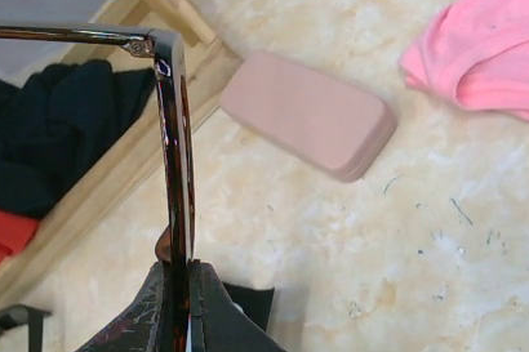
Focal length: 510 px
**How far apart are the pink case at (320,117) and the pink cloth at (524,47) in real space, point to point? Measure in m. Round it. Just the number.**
0.15

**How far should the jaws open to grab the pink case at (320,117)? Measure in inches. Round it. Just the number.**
3

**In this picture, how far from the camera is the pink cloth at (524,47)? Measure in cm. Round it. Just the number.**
35

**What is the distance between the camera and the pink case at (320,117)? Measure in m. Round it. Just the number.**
0.41

